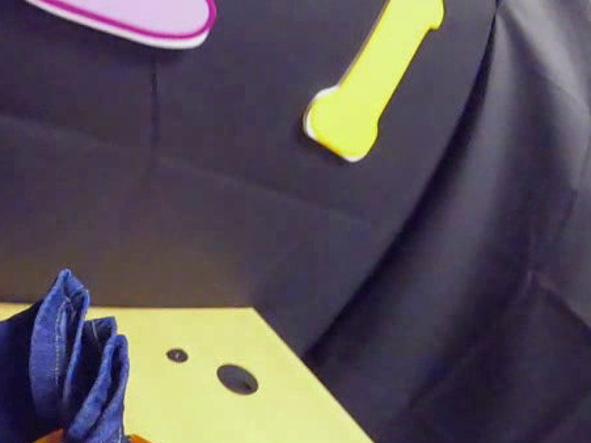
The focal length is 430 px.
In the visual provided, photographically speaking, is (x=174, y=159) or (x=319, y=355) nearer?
(x=174, y=159)

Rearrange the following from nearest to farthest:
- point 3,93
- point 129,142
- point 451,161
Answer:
point 3,93 → point 129,142 → point 451,161

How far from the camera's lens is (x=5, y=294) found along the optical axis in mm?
316

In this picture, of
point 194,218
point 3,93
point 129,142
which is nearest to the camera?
point 3,93

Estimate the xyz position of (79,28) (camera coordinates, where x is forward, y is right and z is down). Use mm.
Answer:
(194, -109, -130)

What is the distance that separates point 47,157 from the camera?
0.24 m

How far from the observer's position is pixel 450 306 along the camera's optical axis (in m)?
0.67

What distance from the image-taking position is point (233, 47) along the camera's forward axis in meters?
0.28

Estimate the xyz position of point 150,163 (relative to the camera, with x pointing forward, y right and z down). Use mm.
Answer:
(301, -108, -51)

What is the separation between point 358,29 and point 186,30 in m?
0.18

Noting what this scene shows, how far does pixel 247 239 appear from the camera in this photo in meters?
0.46

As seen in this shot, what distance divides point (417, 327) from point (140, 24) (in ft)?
2.19

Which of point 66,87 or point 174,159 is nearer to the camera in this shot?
point 66,87

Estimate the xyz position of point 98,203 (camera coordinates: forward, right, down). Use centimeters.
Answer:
(29.8, -15.1, -1.7)

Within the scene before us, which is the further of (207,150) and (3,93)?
(207,150)

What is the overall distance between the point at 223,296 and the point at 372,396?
1.383ft

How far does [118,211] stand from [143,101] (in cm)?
11.2

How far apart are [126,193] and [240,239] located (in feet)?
0.55

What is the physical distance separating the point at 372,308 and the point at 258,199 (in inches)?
16.97

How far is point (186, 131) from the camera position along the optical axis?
0.30 metres

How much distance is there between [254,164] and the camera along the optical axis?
1.245ft

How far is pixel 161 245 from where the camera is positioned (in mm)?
386

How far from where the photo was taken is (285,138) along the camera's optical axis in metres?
0.38
